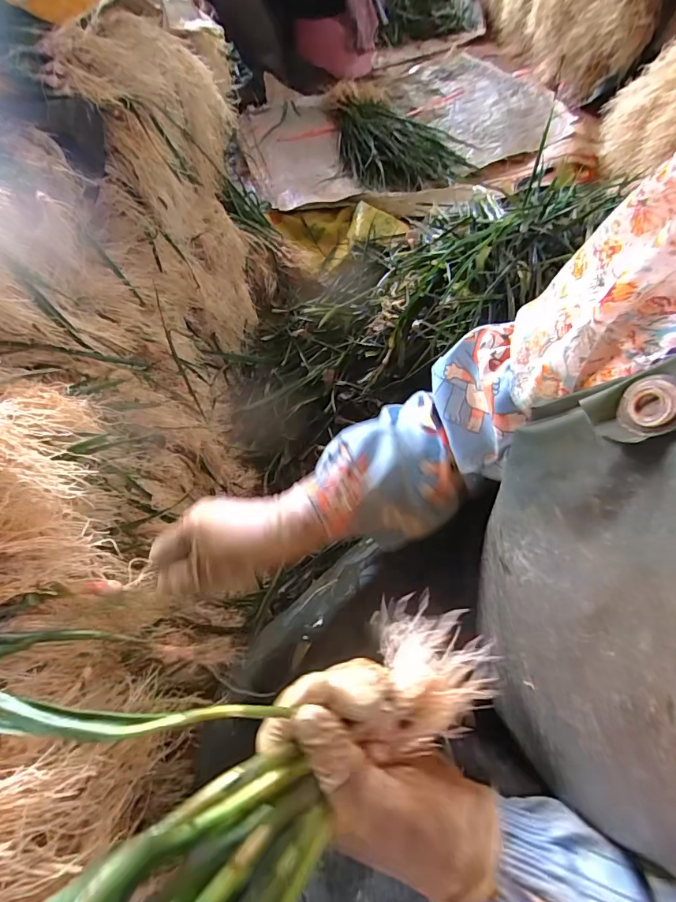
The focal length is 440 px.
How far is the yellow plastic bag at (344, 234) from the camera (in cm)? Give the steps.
Edges: (285, 244), (409, 228)
Actual span ≈ 33.8 cm
Span in pixels = sqrt((409 - 285)^2 + (244 - 228)^2) = 125 px
Depth = focal length * actual span / span in pixels = 440 * 33.8 / 125 = 119.0 cm
